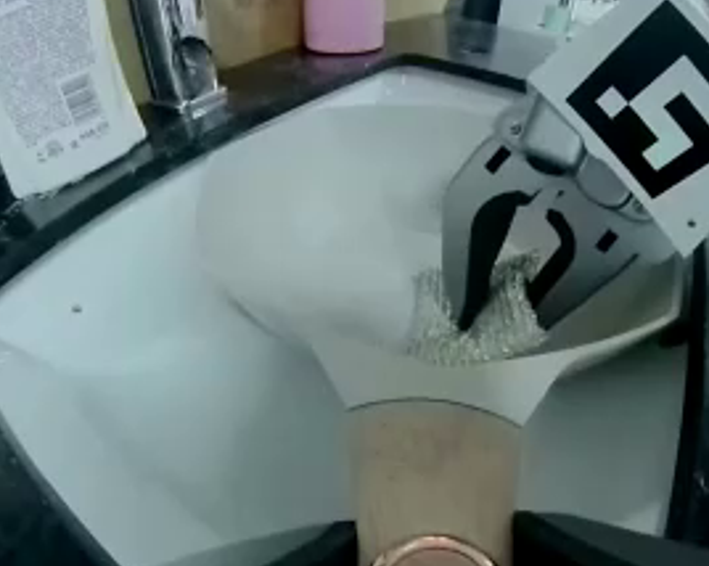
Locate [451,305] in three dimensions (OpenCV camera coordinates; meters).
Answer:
(0.057, 0.013, 0.233)

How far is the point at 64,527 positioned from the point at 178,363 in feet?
0.374

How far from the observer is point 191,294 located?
0.773ft

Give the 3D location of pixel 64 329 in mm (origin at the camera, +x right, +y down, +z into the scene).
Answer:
(-174, 23, 218)

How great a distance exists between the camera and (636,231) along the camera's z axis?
158 mm

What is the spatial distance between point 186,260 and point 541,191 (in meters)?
0.207

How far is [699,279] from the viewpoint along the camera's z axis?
0.509ft

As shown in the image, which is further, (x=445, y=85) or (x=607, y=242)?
(x=445, y=85)

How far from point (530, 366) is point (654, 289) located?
11.1cm

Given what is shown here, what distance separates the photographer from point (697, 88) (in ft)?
0.309

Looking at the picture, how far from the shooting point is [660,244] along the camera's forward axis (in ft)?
0.502

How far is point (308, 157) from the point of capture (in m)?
0.309

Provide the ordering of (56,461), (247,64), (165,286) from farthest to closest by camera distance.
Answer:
(247,64) → (165,286) → (56,461)

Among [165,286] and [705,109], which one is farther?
[165,286]

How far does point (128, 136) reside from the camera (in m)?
0.245

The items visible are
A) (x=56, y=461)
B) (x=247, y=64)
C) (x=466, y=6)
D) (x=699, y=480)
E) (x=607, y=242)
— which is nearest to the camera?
(x=699, y=480)

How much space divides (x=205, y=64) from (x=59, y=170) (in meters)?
0.136

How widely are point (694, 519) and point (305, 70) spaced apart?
0.413 metres

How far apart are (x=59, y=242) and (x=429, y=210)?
264mm

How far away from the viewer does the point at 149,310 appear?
228mm

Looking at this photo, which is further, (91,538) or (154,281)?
(154,281)

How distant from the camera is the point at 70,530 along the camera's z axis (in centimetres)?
9.7

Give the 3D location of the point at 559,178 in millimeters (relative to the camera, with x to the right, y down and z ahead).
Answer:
(93, -51, 170)
